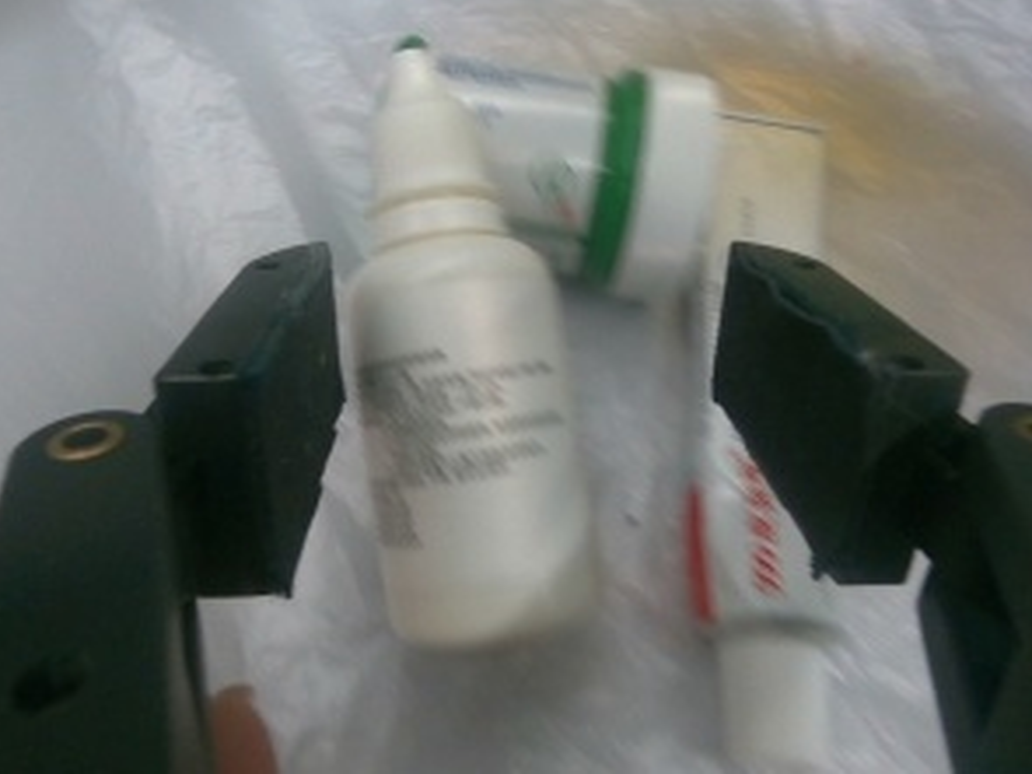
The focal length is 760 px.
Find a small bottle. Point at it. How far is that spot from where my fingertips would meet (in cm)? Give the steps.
Where the fingertips would meet: pixel (524, 321), depth ≈ 10.8 cm
Small bottle: pixel (456, 309), depth ≈ 10.5 cm
Forward = object depth − fingertip depth = 10.5 − 10.8 = -0.3 cm
Right of the fingertips ≈ -0.9 cm
Down from the fingertips ≈ -0.2 cm
Total distance = √(forward² + right² + down²) = √((-0.3)² + (-0.9)² + (-0.2)²) = 1.0 cm
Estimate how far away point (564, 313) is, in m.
0.146
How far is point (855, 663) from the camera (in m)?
0.122
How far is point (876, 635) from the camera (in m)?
0.124
